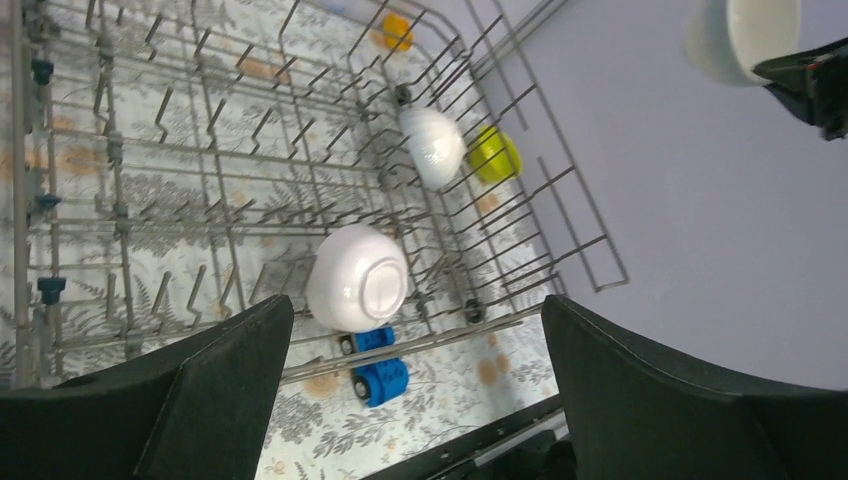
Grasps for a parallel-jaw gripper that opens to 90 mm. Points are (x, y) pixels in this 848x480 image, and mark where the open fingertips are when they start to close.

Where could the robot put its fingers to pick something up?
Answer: [[81, 173], [156, 246]]

